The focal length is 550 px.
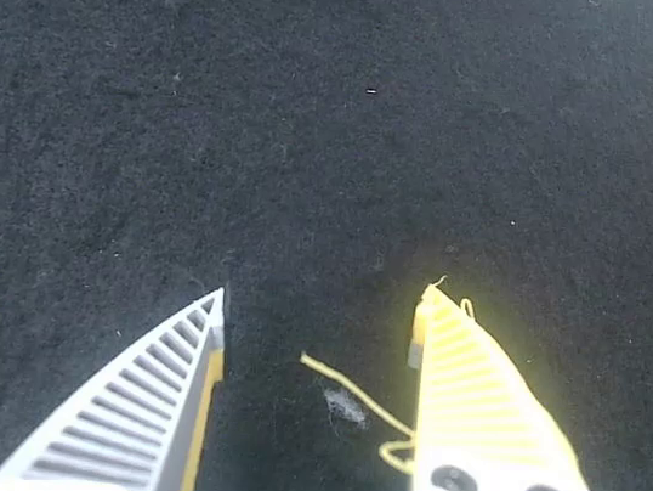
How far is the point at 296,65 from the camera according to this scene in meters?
0.205

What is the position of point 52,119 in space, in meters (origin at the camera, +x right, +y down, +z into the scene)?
(-0.085, -0.039, 0.166)

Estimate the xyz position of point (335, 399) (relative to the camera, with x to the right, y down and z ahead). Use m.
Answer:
(0.003, 0.047, 0.172)

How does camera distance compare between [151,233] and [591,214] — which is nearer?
[151,233]

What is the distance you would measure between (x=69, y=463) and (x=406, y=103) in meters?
0.174

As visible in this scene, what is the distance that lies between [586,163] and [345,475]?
0.159 metres

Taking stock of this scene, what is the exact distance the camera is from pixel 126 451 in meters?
0.087

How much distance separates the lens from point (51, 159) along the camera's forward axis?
0.162 m

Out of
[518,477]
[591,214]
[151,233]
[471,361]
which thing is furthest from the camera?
[591,214]

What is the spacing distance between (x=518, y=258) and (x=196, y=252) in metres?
0.118

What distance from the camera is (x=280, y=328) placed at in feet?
0.572

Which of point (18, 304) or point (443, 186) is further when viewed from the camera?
point (443, 186)

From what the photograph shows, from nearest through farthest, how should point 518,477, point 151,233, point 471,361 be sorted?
point 518,477, point 471,361, point 151,233

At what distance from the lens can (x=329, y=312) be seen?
180 millimetres

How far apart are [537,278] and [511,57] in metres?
0.100

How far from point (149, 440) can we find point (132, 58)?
0.452ft

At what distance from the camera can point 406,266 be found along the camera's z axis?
0.629ft

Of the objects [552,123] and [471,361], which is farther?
[552,123]

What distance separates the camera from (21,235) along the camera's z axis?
0.152 metres

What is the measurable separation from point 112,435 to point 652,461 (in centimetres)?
18.8

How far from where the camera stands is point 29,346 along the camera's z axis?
14.4 centimetres

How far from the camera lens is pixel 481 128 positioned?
22.5cm

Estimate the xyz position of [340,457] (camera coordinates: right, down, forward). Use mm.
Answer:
(4, 64, 171)
